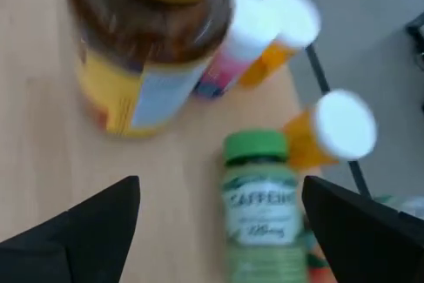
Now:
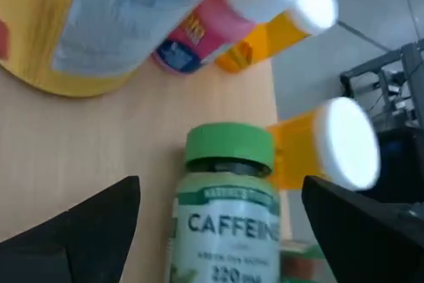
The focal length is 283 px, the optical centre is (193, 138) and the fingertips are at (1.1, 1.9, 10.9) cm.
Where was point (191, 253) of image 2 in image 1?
[234, 220]
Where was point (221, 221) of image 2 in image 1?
[251, 197]
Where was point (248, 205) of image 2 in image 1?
[269, 183]
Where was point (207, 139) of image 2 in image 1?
[235, 145]
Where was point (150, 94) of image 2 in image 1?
[194, 120]
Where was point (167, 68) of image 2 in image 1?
[202, 99]
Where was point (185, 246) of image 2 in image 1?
[231, 216]
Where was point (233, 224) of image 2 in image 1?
[259, 197]
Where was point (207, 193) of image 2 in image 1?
[240, 180]
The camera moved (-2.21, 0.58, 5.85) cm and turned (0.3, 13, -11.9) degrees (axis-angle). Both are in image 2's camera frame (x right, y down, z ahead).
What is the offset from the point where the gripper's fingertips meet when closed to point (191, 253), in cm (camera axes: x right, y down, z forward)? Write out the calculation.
Match in image 1: (234, 220)
Lens distortion: small
Corrected for the turn = (234, 220) rotated by (-0.3, -13, 11.9) degrees = (152, 222)
Disparity in x = 152 - 191 = -39 px
Pixels from centre = 152 - 193 = -41 px
Depth = (focal length * move right - pixels from centre * move ahead) / disparity = (283 * (-2.21) - (-41) * 5.85) / (-39) = (-625.43 - (-239.85)) / (-39) = -385.58 / (-39) = 9.9 cm
Right of the camera = (x - centre x) * depth / focal length = (191 - 193) * 9.9 / 283 = -0.1 cm
Down from the camera = (y - centre y) * depth / focal length = (253 - 138) * 9.9 / 283 = 4.0 cm
Offset = (right, down, depth) - fingertips = (-0.1, 4.0, 9.9) - (1.1, 1.9, 10.9) = (-1.2, 2.1, -1.0) cm
Between the fingers? maybe
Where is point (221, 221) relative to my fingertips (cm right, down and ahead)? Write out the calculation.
Match in image 1: (251, 197)
Lens distortion: small
Corrected for the turn = (251, 197) rotated by (-0.3, -13, 11.9) degrees = (173, 202)
Disparity in x = 173 - 221 = -48 px
Pixels from centre = 173 - 193 = -20 px
Depth = (focal length * move right - pixels from centre * move ahead) / disparity = (283 * (-2.21) - (-20) * 5.85) / (-48) = (-625.43 - (-117)) / (-48) = -508.43 / (-48) = 10.6 cm
Right of the camera = (x - centre x) * depth / focal length = (221 - 193) * 10.6 / 283 = 1.0 cm
Down from the camera = (y - centre y) * depth / focal length = (221 - 138) * 10.6 / 283 = 3.1 cm
Offset = (right, down, depth) - fingertips = (1.0, 3.1, 10.6) - (1.1, 1.9, 10.9) = (-0.1, 1.2, -0.3) cm
Between the fingers? maybe
